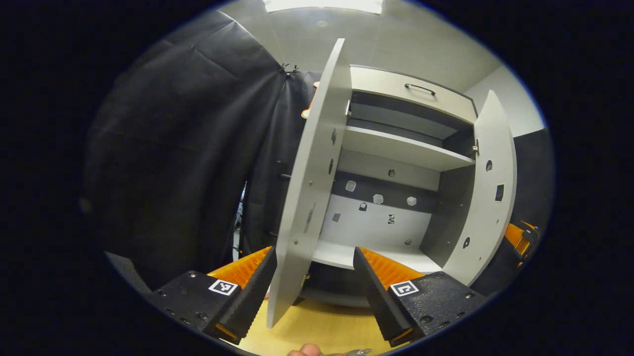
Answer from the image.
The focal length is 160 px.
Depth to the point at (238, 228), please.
715 millimeters
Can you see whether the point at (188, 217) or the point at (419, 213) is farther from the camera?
The point at (419, 213)
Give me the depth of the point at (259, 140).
691 millimeters
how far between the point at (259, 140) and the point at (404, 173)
691 millimeters
